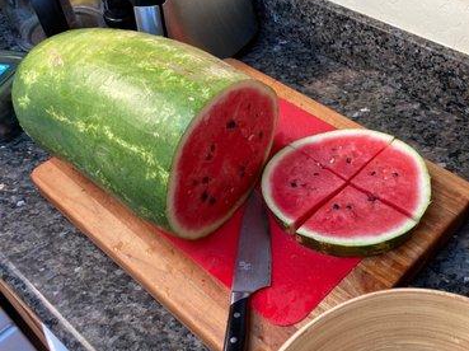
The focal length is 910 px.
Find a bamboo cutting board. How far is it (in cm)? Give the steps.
Position in the image: (211, 293)
Opposite edges: (40, 190), (440, 243)
Size in pixels = √((440 − 40)² + (243 − 190)²) = 403 px
Real size ≈ 48.0 cm
Depth = focal length × real size / size in pixels = 910 × 48.0 / 403 = 108.4 cm
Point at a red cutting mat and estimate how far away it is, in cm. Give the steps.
Position in the image: (287, 254)
Opposite edges: (275, 323), (282, 99)
Size in pixels = √((282 − 275)² + (323 − 99)²) = 224 px
Real size ≈ 26.1 cm
Depth = focal length × real size / size in pixels = 910 × 26.1 / 224 = 106.0 cm
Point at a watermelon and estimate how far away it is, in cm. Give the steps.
Position in the image: (150, 122)
Opposite edges: (20, 64), (259, 171)
Size in pixels = √((259 − 20)² + (171 − 64)²) = 262 px
Real size ≈ 31.0 cm
Depth = focal length × real size / size in pixels = 910 × 31.0 / 262 = 107.7 cm
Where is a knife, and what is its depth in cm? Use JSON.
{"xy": [242, 291], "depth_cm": 102.6}
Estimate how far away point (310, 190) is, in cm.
112.0
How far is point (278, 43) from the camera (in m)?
1.410
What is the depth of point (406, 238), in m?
1.060
